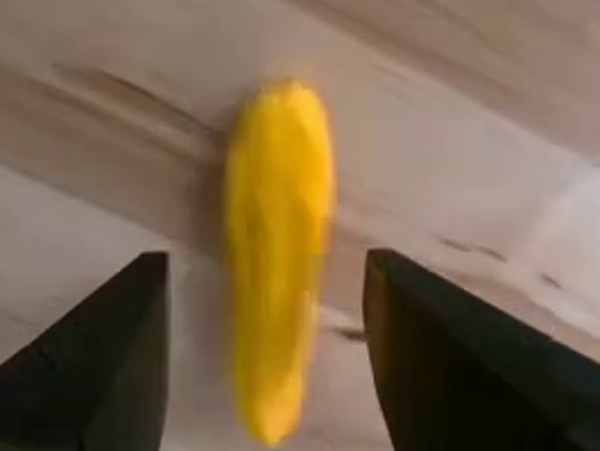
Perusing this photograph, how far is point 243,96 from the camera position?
0.365 feet

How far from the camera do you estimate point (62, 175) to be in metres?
0.115

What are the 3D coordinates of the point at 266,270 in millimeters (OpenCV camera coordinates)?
(-6, 7, 116)

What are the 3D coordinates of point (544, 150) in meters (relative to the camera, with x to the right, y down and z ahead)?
(0.039, -0.012, 0.122)

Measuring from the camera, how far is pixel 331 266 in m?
0.130

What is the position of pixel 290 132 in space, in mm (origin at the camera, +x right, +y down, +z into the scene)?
(-2, -14, 108)

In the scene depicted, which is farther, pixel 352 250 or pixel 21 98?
pixel 352 250

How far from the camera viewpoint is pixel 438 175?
0.123 meters

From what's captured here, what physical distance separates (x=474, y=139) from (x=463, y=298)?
37 millimetres

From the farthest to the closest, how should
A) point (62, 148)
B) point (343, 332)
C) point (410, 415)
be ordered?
1. point (343, 332)
2. point (62, 148)
3. point (410, 415)

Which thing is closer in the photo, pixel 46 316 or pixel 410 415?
pixel 410 415

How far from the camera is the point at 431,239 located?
130mm

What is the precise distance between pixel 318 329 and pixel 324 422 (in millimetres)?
24

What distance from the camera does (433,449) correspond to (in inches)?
3.38

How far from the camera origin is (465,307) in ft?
0.292

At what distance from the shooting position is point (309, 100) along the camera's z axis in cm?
11.0

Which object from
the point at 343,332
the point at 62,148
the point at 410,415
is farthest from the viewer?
the point at 343,332

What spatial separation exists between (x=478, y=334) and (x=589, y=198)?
0.058 meters

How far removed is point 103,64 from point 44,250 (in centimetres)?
3.6

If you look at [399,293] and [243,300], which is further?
[243,300]

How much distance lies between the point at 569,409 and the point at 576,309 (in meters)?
0.081

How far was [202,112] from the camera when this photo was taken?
11.2cm

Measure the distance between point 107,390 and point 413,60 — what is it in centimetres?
6.9
